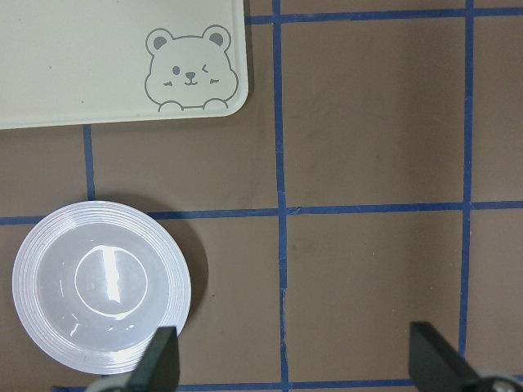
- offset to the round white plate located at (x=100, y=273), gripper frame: Left by 226 mm, then down by 82 mm, then forward by 330 mm
